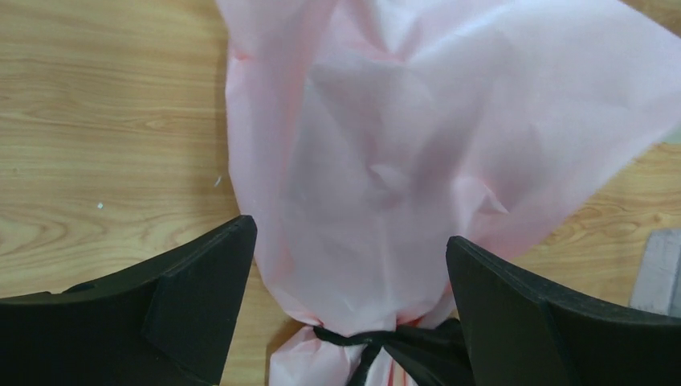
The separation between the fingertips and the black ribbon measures 9.6 centimetres.
